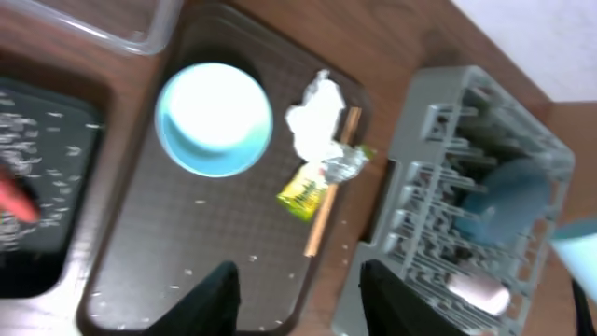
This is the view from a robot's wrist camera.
[INFO] extra camera distance the surface at (530,255) compared to the surface at (542,203): 14.8 centimetres
[INFO] Distance (the surface at (504,25), the surface at (489,308)): 54.1 centimetres
[INFO] the surface at (468,195) depth: 56.7 centimetres
[INFO] farther from camera (the surface at (450,43) vs the surface at (210,148)): the surface at (450,43)
[INFO] the surface at (504,25) distance from lens: 58.0 centimetres
[INFO] real distance the surface at (530,255) to the surface at (468,195): 32.7 centimetres
